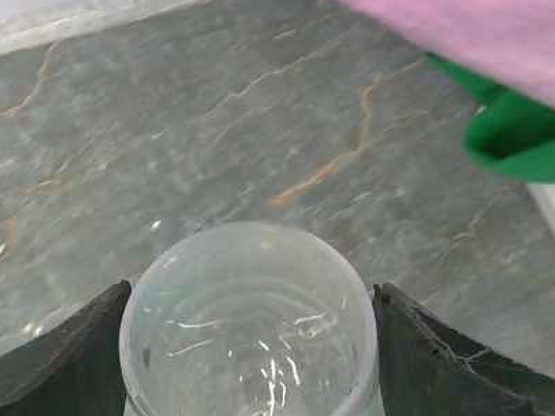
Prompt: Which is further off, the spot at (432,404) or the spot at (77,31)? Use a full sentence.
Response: Depth comparison of the spot at (432,404) and the spot at (77,31): the farther is the spot at (77,31).

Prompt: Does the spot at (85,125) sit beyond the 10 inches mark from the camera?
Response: yep

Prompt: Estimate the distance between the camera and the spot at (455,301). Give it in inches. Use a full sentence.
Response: Relative to the camera, the spot at (455,301) sits at a depth of 13.9 inches.

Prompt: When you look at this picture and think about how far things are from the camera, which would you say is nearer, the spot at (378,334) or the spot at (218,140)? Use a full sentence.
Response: The spot at (378,334) and the spot at (218,140) differ in depth, and the closer of them is the spot at (378,334).

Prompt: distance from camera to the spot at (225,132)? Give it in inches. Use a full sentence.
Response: The image puts the spot at (225,132) at a depth of 15.3 inches.

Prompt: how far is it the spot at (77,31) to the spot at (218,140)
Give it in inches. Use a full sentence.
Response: As the crow flies, the spot at (77,31) to the spot at (218,140) is 5.5 inches.

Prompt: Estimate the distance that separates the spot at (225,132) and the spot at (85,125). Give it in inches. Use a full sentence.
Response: distance from the spot at (225,132) to the spot at (85,125) is roughly 4.0 inches

